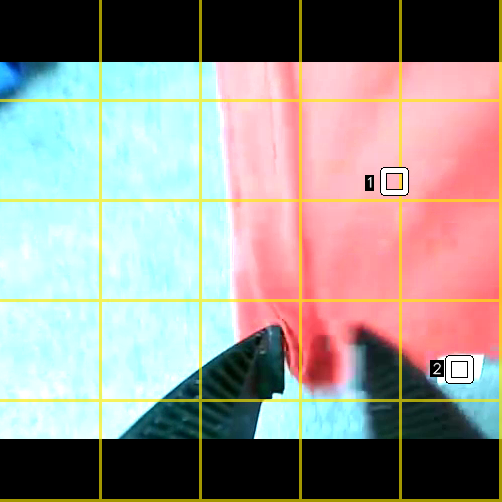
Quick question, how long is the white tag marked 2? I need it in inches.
About 0.6 inches.
